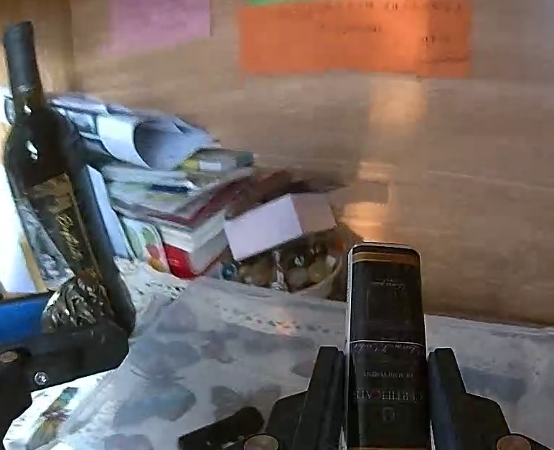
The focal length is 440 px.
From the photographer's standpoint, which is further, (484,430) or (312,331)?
(312,331)

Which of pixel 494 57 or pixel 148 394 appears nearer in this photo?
pixel 494 57

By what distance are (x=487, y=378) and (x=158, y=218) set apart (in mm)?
286

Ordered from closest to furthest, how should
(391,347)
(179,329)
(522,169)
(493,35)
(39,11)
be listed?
(391,347) → (493,35) → (522,169) → (179,329) → (39,11)

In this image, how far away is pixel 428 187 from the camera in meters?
0.349

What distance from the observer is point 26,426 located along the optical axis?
11.36 inches

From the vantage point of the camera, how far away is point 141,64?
0.452 meters

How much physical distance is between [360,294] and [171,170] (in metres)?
0.286

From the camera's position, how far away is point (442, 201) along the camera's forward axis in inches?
13.67

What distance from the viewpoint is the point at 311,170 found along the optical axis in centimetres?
40.0

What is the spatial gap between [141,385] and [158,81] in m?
0.302

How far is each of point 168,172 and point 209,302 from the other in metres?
0.115

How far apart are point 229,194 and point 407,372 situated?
0.290 metres

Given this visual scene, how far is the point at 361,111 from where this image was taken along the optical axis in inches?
13.88

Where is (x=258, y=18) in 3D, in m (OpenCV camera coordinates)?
(-0.024, -0.181, 0.363)

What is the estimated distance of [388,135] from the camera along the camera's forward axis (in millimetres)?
349

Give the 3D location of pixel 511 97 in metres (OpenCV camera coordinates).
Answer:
(0.167, -0.098, 0.284)

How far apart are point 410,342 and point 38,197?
0.306 metres

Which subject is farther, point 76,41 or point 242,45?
point 76,41

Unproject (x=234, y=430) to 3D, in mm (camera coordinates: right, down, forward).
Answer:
(-31, 123, 250)

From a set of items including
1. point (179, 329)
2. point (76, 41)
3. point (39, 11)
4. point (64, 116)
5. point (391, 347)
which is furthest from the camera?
point (76, 41)

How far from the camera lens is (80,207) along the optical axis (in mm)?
339

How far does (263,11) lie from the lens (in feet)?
1.172
